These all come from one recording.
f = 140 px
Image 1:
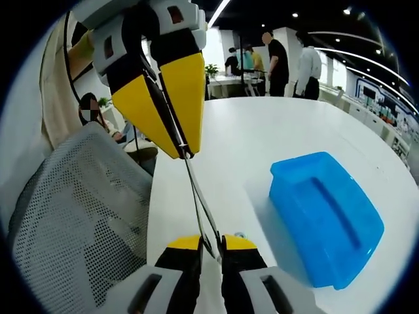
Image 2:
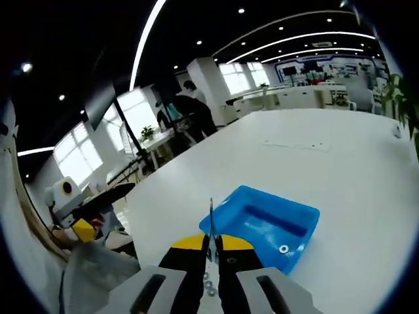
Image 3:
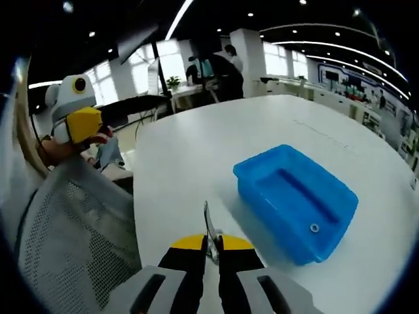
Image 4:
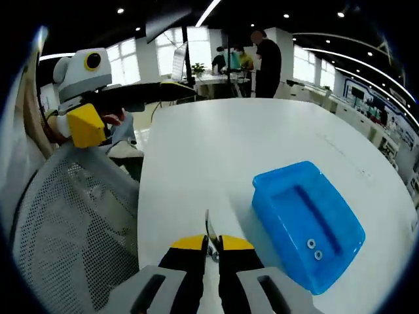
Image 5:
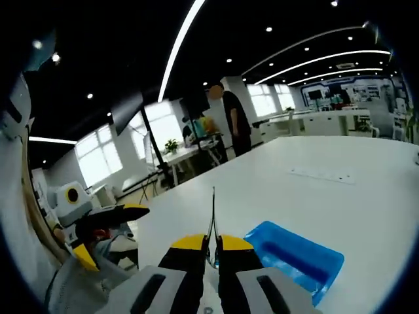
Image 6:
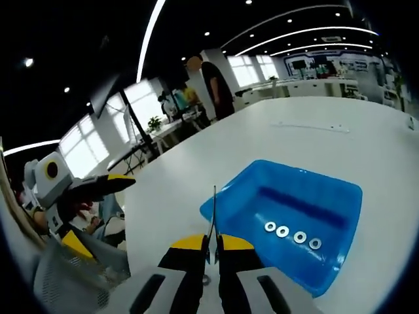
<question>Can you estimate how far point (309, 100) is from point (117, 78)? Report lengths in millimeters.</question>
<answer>1047</answer>
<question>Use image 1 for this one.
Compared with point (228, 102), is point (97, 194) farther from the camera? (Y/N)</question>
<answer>N.</answer>
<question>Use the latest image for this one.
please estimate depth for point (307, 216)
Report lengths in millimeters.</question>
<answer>141</answer>
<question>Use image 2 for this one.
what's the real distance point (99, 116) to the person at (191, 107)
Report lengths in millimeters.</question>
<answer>1467</answer>
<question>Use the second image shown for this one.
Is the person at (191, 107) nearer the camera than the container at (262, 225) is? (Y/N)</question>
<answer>N.</answer>
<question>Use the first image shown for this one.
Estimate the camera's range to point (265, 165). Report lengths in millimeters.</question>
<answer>238</answer>
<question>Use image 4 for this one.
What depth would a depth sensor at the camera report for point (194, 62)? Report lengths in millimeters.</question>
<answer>3175</answer>
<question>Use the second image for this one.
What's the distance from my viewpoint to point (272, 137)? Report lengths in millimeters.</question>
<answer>541</answer>
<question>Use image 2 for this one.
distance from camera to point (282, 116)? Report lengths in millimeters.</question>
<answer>745</answer>
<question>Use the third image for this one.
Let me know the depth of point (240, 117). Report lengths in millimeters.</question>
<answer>508</answer>
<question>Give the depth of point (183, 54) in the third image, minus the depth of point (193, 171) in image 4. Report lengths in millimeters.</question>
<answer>2839</answer>
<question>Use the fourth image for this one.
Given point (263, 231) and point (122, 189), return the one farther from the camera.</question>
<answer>point (122, 189)</answer>
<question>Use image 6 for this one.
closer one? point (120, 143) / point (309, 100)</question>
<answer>point (309, 100)</answer>
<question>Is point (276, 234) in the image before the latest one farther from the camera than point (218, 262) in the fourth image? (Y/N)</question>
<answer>Y.</answer>
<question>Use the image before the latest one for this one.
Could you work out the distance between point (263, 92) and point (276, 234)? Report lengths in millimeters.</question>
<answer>6207</answer>
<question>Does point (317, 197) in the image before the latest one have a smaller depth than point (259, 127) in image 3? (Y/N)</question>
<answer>Y.</answer>
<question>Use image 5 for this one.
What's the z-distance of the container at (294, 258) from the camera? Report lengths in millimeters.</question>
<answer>164</answer>
